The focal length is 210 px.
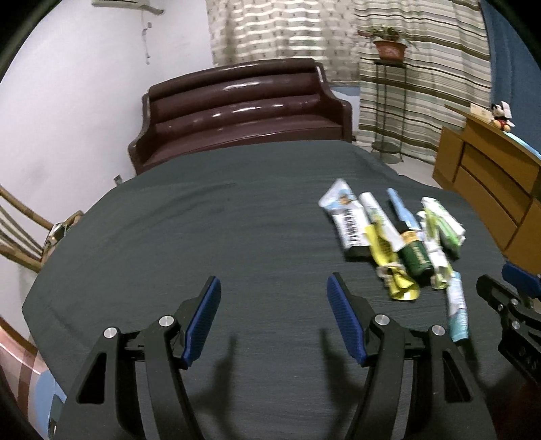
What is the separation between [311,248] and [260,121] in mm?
1872

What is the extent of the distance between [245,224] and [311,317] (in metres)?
0.137

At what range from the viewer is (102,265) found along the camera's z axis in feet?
0.699

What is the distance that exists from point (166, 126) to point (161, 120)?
4.36 inches

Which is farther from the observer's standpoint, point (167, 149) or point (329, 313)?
point (167, 149)

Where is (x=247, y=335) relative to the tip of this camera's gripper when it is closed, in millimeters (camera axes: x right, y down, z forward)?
(-20, 47, 14)

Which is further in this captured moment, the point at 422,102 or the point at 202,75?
the point at 202,75

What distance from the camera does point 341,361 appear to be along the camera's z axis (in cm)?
12.1

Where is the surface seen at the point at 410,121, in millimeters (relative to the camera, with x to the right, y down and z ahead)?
(1309, -1022, 1482)

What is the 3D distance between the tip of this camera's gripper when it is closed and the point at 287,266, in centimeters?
6.5

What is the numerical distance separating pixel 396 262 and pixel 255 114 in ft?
6.422

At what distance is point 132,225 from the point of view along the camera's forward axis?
275mm

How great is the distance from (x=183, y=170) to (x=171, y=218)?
0.731ft

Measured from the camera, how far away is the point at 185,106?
1648mm

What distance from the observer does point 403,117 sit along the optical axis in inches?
57.78

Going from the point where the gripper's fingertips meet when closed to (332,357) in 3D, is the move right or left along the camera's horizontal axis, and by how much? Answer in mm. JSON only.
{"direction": "right", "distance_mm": 42}

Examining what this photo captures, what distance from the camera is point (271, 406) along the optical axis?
3.94 inches

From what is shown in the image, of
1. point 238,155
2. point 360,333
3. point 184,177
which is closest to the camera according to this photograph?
point 360,333

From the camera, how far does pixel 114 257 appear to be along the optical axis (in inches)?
8.77

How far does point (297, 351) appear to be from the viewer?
0.431ft

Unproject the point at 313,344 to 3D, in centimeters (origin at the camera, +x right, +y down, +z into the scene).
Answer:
(2.9, 8.5, 13.4)

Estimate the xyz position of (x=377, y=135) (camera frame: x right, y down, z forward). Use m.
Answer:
(1.024, -0.921, 1.738)

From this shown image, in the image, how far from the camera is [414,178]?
142.5 cm

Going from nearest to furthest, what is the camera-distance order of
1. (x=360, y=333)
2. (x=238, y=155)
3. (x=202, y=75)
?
(x=360, y=333)
(x=238, y=155)
(x=202, y=75)

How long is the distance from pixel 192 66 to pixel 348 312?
2.670 metres

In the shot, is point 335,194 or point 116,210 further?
point 116,210

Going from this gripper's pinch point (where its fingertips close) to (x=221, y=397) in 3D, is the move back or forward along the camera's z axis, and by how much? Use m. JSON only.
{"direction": "back", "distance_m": 0.025}
